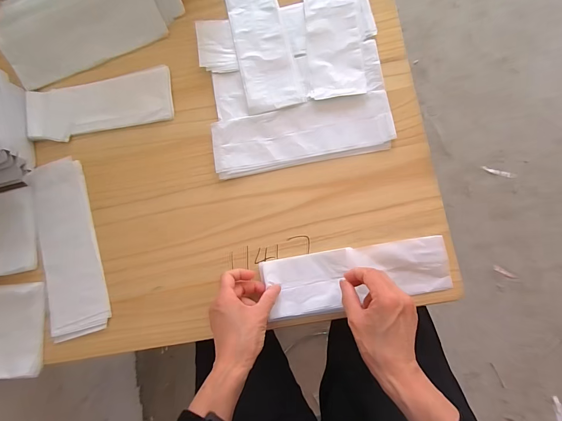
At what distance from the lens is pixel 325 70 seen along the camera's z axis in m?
0.462

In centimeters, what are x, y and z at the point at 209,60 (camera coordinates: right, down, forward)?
(-10.9, -23.2, 48.1)

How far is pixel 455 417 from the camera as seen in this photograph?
29.0 cm

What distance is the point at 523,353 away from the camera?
828 mm

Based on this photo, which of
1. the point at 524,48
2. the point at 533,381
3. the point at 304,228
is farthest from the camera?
the point at 524,48

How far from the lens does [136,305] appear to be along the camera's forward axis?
461 millimetres

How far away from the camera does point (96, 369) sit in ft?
2.470

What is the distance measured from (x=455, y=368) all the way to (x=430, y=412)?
64.7cm

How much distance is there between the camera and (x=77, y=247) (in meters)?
0.468

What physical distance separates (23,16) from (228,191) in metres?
0.397

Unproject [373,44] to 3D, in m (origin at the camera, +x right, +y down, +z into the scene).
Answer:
(0.137, -0.245, 0.460)

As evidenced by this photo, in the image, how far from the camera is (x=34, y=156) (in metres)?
0.486

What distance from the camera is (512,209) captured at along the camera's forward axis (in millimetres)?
875

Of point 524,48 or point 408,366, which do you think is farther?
point 524,48

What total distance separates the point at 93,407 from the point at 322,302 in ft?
2.220

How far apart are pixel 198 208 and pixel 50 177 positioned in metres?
0.235

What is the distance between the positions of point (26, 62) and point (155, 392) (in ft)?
2.817

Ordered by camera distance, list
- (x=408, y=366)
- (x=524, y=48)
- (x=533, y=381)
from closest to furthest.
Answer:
(x=408, y=366)
(x=533, y=381)
(x=524, y=48)

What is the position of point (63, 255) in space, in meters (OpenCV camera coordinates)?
(-0.326, 0.068, 0.470)

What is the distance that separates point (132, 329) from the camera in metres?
0.454

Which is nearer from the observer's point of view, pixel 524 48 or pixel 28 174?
pixel 28 174

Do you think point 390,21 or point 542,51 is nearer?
point 390,21

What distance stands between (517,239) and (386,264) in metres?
0.672
